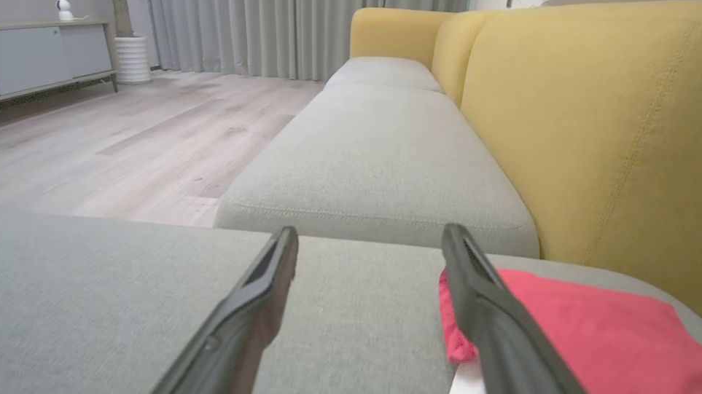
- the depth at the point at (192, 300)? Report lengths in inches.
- 12.6 inches.
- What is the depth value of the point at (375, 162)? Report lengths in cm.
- 69.2 centimetres.
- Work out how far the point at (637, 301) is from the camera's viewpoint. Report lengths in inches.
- 11.2 inches.
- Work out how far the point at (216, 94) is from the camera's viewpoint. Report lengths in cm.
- 285.5 centimetres.
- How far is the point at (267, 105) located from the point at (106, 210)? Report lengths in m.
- 1.550 metres.
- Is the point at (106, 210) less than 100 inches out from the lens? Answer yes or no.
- Yes.
